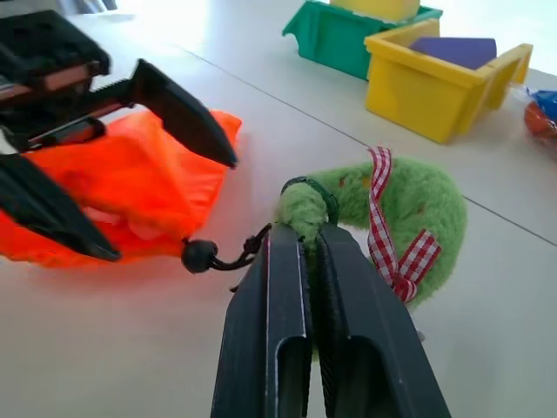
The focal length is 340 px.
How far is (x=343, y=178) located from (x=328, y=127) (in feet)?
0.874

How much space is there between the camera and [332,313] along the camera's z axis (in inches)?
2.50

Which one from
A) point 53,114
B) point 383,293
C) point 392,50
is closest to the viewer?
point 383,293

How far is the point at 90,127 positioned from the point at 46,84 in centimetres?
3.4

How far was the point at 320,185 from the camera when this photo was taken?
10.5 centimetres

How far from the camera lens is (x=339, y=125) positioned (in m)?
0.366

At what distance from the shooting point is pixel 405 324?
62 millimetres

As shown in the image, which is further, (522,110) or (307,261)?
(522,110)

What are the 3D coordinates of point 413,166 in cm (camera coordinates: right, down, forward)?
(4.5, -1.3, 11.0)

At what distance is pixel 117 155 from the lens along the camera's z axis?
192 mm

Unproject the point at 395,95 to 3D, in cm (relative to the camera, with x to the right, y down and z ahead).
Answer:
(13.0, -12.1, 36.6)

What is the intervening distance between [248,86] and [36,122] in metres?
0.297

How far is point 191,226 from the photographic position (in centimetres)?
19.4

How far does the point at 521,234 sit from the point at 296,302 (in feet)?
0.860

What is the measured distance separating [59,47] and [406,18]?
418mm

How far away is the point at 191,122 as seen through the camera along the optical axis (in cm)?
18.0

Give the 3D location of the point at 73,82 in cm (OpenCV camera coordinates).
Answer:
(-9.2, -5.8, 15.5)

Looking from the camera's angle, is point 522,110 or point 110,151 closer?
point 110,151

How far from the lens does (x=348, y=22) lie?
0.432 meters

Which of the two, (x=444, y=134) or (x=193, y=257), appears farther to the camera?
(x=444, y=134)

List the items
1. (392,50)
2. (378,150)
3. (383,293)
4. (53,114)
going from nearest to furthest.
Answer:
(383,293) < (378,150) < (53,114) < (392,50)

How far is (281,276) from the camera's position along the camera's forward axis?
0.069m
